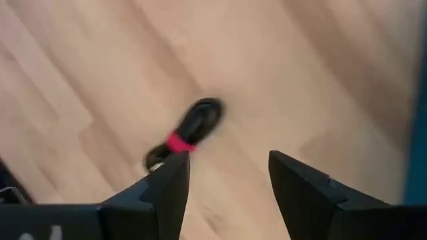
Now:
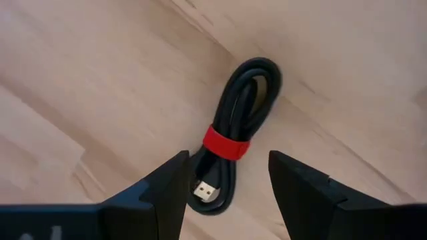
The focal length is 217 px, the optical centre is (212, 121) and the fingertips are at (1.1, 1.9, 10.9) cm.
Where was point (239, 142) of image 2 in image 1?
[189, 144]
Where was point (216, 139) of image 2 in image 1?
[176, 139]
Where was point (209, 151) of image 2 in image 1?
[170, 145]
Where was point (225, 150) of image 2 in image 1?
[179, 147]
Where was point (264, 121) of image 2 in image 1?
[209, 136]
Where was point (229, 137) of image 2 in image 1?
[184, 140]
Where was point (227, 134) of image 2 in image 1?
[183, 138]
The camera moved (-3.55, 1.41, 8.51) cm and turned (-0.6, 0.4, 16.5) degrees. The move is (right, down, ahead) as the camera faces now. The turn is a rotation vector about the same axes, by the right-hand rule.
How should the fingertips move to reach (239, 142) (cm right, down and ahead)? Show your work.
Match in image 1: (189, 144)
Lens distortion: small
Corrected for the turn = (189, 144) rotated by (0.6, -0.4, -16.5) degrees = (195, 148)
Shift in x = 195 - 239 = -44 px
Pixels from centre = 195 - 212 = -17 px
Depth = (focal length * move right - pixels from centre * move ahead) / shift = (217 * (-3.55) - (-17) * 8.51) / (-44) = (-770.35 - (-144.67)) / (-44) = -625.68 / (-44) = 14.2 cm
Right of the camera = (x - centre x) * depth / focal length = (239 - 212) * 14.2 / 217 = 1.8 cm
Down from the camera = (y - centre y) * depth / focal length = (142 - 121) * 14.2 / 217 = 1.4 cm
From the fingertips = (right, down, depth) - fingertips = (1.8, 1.4, 14.2) - (1.1, 1.9, 10.9) = (0.7, -0.5, 3.3) cm
Between the fingers? no
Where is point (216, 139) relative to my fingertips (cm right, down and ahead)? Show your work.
Match in image 1: (176, 139)
Lens distortion: small
Corrected for the turn = (176, 139) rotated by (0.6, -0.4, -16.5) degrees = (181, 146)
Shift in x = 181 - 216 = -35 px
Pixels from centre = 181 - 212 = -31 px
Depth = (focal length * move right - pixels from centre * move ahead) / shift = (217 * (-3.55) - (-31) * 8.51) / (-35) = (-770.35 - (-263.81)) / (-35) = -506.54 / (-35) = 14.5 cm
Right of the camera = (x - centre x) * depth / focal length = (216 - 212) * 14.5 / 217 = 0.3 cm
Down from the camera = (y - centre y) * depth / focal length = (139 - 121) * 14.5 / 217 = 1.2 cm
From the fingertips = (right, down, depth) - fingertips = (0.3, 1.2, 14.5) - (1.1, 1.9, 10.9) = (-0.8, -0.7, 3.6) cm
Between the fingers? no
